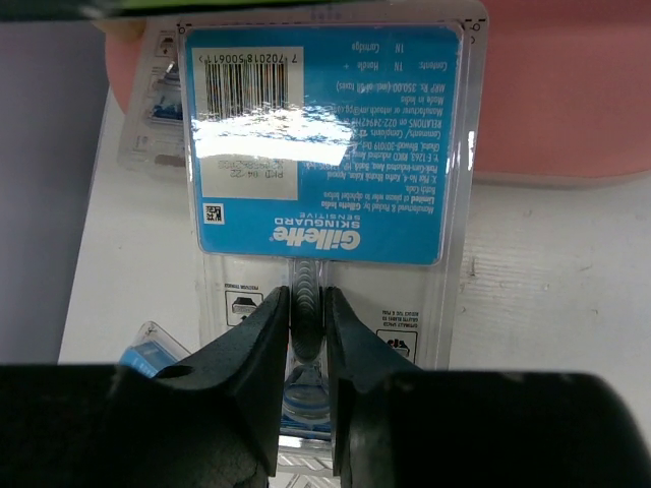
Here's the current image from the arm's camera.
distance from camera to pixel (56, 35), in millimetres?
It's roughly 313 mm from the lens.
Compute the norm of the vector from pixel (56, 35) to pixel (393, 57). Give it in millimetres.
Around 327 mm, point to point.
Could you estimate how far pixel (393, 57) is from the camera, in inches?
It's about 4.5 in away.
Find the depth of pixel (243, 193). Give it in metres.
The depth is 0.130 m.
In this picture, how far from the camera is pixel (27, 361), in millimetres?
The camera is 336 mm from pixel (27, 361).
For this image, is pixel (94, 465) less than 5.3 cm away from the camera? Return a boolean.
True
